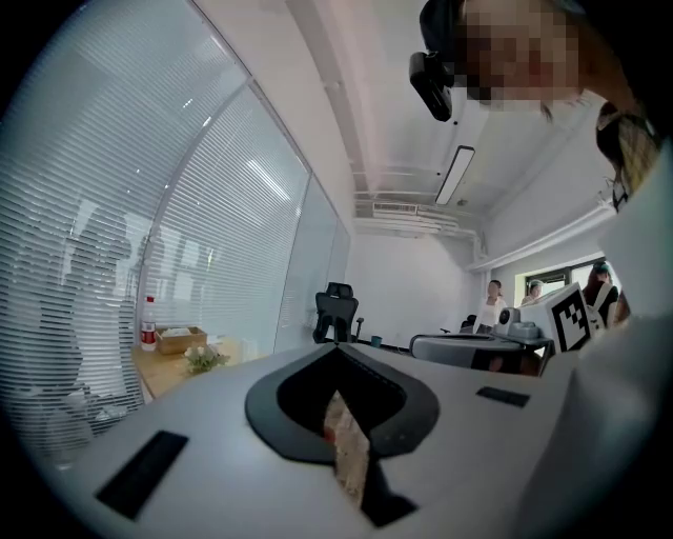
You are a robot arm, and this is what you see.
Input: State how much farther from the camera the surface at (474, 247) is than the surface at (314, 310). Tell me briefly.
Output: The surface at (474, 247) sits 0.61 m further back.
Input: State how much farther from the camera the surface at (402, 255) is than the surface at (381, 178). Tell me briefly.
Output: The surface at (402, 255) sits 0.61 m further back.
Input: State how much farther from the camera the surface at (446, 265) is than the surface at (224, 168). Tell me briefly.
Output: The surface at (446, 265) sits 2.49 m further back.
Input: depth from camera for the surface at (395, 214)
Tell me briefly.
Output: That's 3.17 m.
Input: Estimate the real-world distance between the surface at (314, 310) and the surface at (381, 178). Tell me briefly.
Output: Estimated: 2.80 m.
